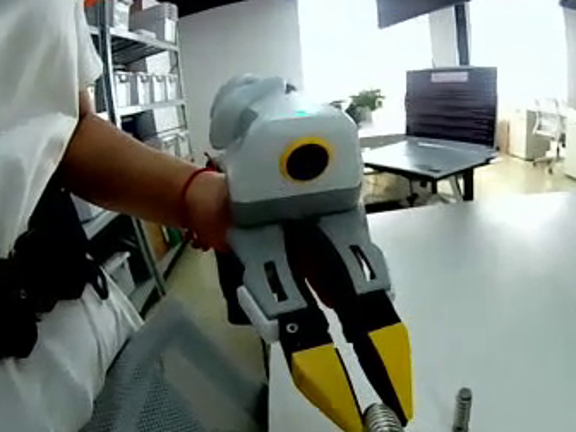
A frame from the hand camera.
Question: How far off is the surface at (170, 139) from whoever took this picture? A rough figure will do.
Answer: 315 cm

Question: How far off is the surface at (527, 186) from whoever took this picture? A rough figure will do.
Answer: 303 cm

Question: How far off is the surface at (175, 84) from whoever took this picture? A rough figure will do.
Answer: 291 cm

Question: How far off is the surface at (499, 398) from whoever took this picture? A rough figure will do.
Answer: 30 cm

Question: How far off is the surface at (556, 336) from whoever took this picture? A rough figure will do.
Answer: 35 cm

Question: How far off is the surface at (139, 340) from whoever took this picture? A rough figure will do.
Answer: 31 cm

